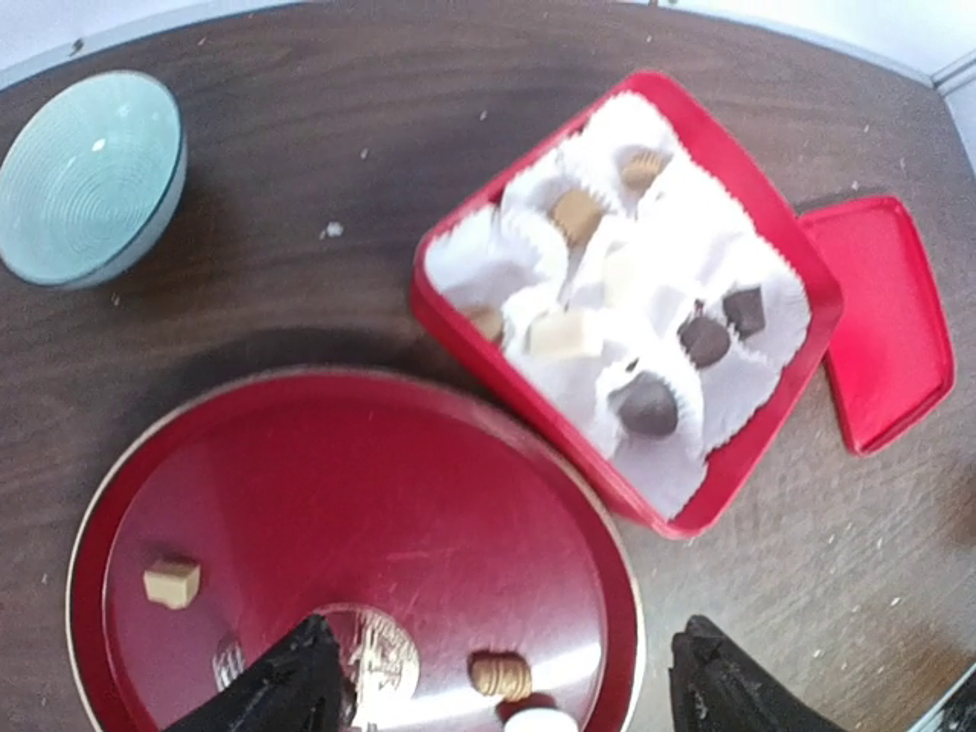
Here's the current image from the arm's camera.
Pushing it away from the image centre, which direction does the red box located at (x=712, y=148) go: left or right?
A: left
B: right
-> B
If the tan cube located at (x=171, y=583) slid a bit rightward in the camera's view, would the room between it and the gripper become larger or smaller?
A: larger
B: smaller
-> B
